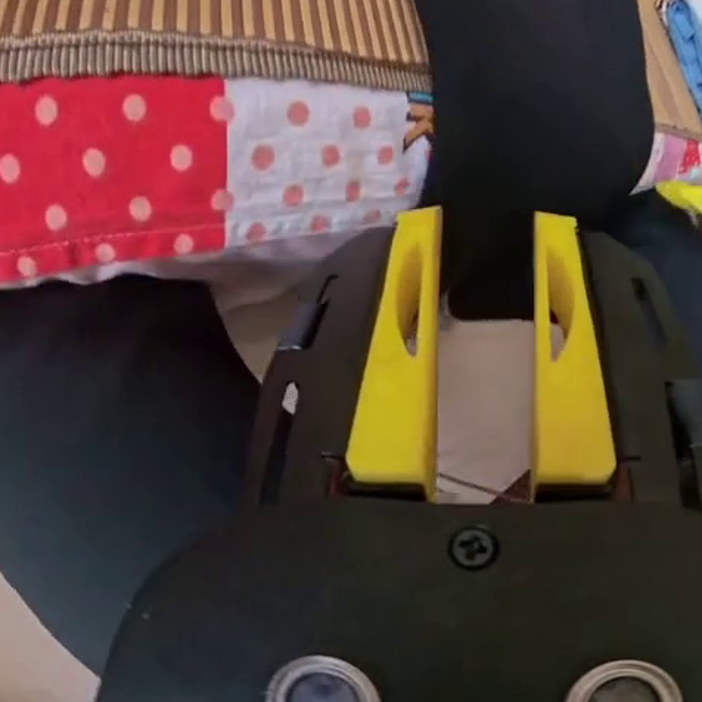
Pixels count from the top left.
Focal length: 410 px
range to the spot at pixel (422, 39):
6.3 inches.
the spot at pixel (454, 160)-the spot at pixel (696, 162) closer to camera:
The spot at pixel (454, 160).
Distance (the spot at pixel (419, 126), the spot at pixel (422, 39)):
1.9 inches.
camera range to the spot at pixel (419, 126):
6.6 inches.
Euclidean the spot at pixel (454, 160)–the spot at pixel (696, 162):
19.0 inches.
